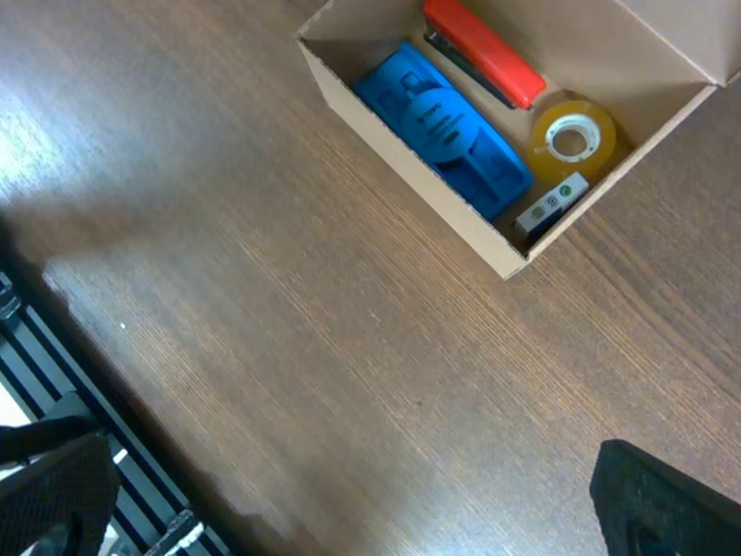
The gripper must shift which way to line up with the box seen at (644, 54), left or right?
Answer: right
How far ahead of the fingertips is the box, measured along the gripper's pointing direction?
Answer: Approx. 23.8 cm.
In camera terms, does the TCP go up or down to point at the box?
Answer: Direction: up.
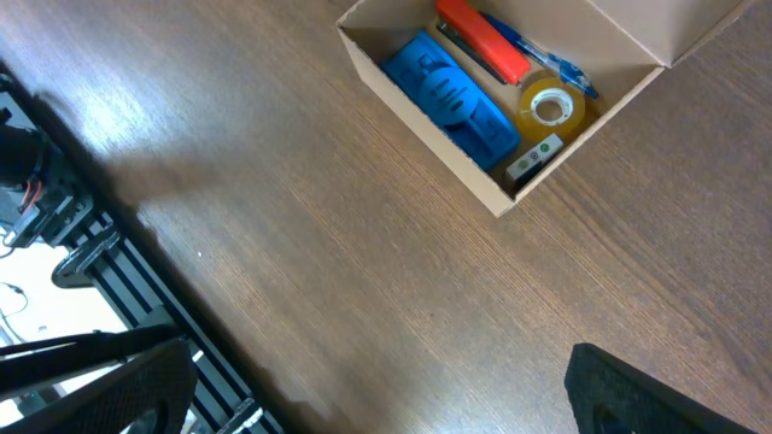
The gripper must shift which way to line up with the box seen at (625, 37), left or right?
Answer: right
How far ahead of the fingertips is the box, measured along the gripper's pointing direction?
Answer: Approx. 22.2 cm.
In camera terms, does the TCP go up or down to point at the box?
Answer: Direction: up.
